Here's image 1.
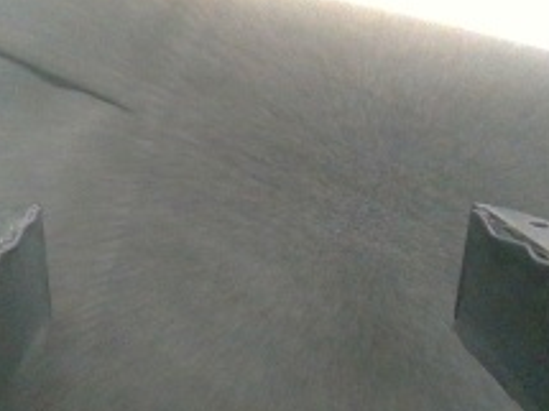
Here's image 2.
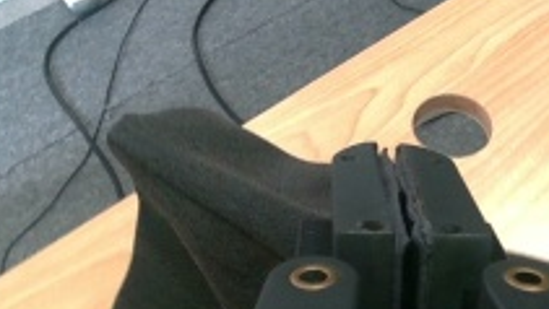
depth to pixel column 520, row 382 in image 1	85 millimeters.
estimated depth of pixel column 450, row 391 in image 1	134 millimeters.
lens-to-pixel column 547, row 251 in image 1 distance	81 millimeters.
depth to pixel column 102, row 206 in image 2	1116 millimeters.
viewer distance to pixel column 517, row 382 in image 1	85 millimeters.
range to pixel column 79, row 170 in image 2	1174 millimeters.
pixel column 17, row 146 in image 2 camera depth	1233 millimeters.
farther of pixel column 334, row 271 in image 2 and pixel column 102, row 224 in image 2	Pixel column 102, row 224 in image 2.
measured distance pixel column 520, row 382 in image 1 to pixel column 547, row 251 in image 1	20 millimeters.
